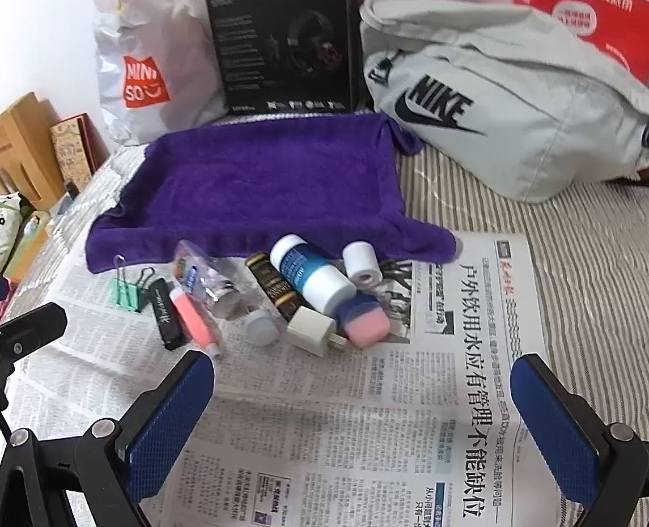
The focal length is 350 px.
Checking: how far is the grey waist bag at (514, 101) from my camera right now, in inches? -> 11.1
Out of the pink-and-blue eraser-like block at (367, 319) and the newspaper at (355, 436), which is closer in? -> newspaper
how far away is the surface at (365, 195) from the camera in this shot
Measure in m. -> 0.371
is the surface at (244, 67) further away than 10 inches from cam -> yep
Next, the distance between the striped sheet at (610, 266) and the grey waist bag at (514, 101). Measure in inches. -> 8.0
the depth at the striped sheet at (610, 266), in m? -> 0.277
